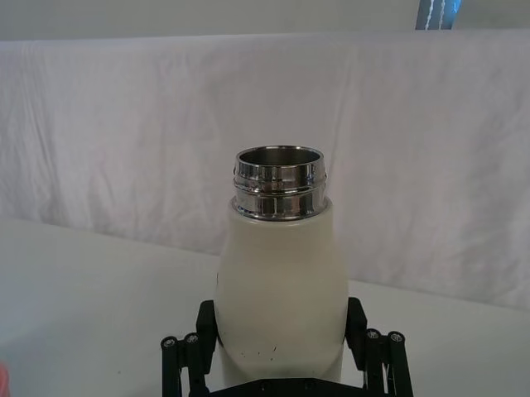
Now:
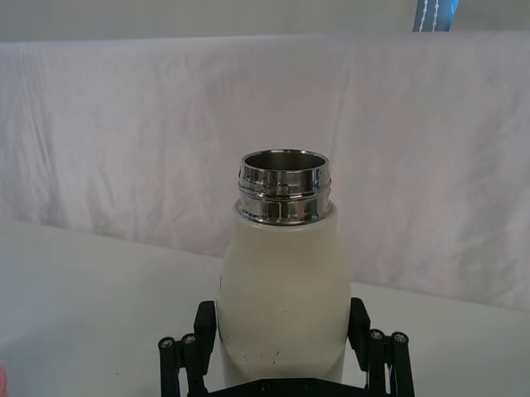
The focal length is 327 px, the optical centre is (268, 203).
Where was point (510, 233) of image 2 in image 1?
[512, 233]
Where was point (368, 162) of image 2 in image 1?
[369, 161]
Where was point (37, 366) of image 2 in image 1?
[38, 366]
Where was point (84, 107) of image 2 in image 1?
[84, 106]
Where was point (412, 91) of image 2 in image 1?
[414, 90]
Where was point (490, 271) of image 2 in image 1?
[492, 271]
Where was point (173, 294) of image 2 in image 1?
[174, 293]
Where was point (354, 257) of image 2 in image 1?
[354, 257]
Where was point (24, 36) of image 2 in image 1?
[25, 35]
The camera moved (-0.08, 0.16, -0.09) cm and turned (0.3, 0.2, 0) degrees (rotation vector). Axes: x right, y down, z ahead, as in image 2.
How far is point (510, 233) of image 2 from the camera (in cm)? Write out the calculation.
In image 1: (512, 233)
Lens distortion: small
With the camera's turn undone = (512, 233) rotated by (-0.3, -0.2, 0) degrees = (510, 235)
Disparity in y = 235 − 233 = 2 px, too small to triangulate
Estimated depth ≈ 42.0 cm
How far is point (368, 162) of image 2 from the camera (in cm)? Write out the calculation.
In image 1: (369, 161)
Lens distortion: small
With the camera's turn undone = (369, 161) rotated by (-0.3, -0.2, 0) degrees = (368, 163)
Disparity in y = 163 − 162 = 1 px, too small to triangulate
Estimated depth ≈ 43.7 cm
